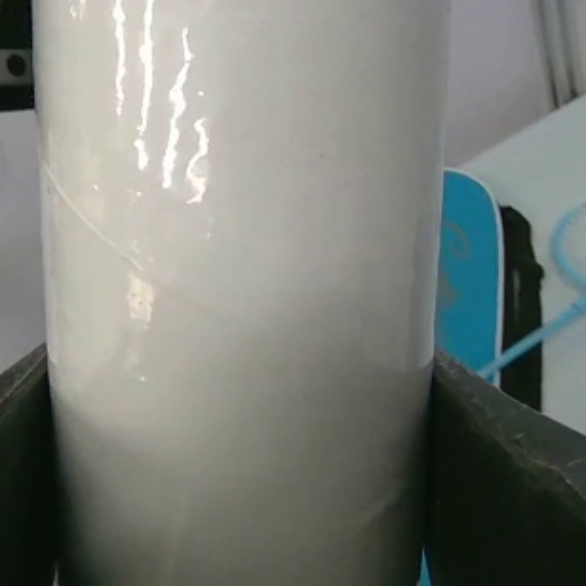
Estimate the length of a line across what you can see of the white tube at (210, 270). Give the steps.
True span ≈ 5.6 cm
Edge pixels: (46, 270), (434, 270)
Span in pixels = 434 − 46 = 388 px
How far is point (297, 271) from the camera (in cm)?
9.3
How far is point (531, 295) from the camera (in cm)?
59.0
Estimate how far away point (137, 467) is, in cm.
9.9
